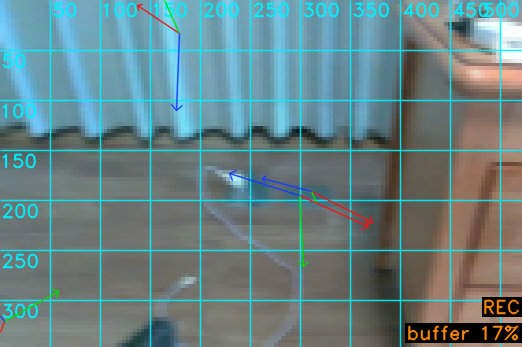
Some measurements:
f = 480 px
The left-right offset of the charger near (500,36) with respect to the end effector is 0.15 m to the right.
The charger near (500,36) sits 0.42 m from the camera.
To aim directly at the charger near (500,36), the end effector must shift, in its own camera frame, up.
